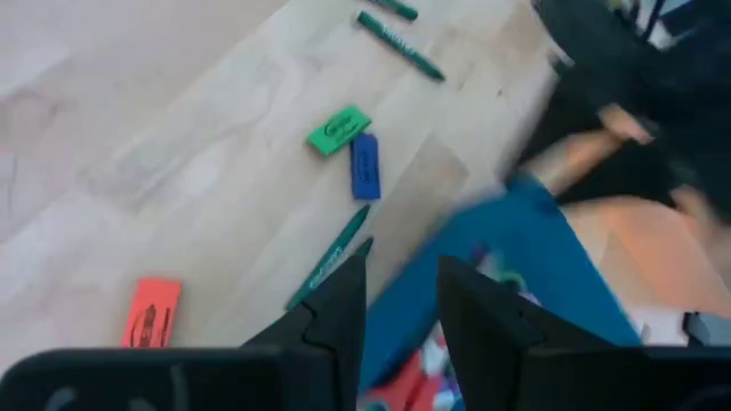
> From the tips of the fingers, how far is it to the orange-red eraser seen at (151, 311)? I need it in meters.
0.143 m.
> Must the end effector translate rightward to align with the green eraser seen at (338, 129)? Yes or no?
No.
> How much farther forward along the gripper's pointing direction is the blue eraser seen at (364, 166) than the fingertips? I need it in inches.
6.2 in.
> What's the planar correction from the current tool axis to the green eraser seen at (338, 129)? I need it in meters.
Left 0.031 m, up 0.020 m.
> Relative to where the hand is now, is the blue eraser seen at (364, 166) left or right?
Left.
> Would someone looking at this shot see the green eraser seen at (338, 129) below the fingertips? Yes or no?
No.
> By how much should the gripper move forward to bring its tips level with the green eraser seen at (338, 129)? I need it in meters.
0.160 m.
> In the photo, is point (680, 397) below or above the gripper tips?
Below.
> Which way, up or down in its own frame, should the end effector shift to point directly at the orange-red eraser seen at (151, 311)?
Down.
